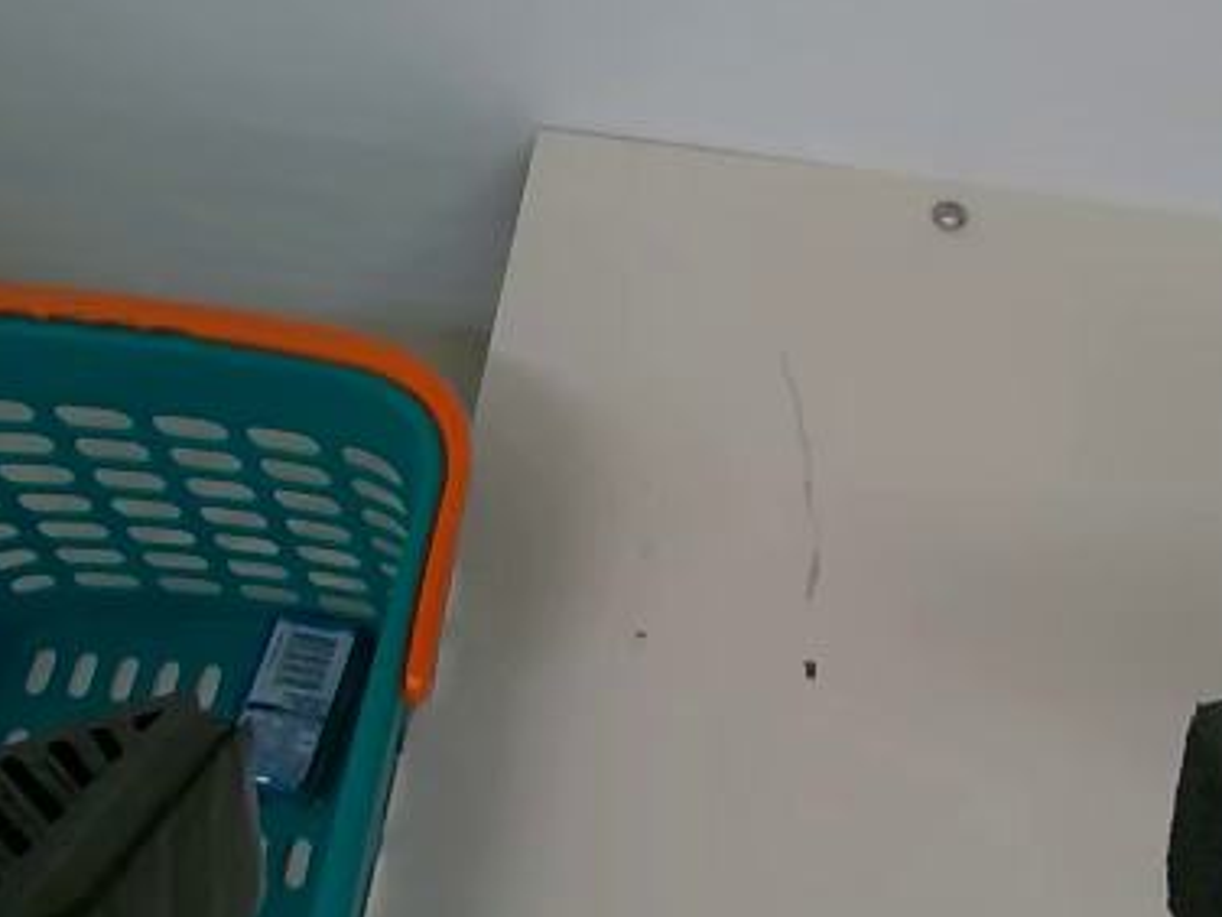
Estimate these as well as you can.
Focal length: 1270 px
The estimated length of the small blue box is 0.070 metres.
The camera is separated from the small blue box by 0.528 metres.
